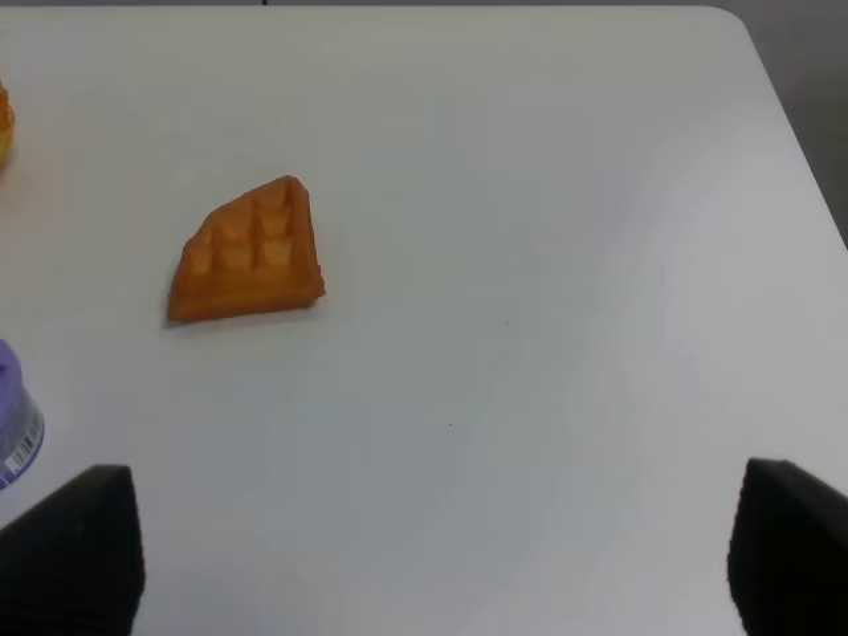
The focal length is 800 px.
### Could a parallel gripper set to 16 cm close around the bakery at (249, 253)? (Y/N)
Y

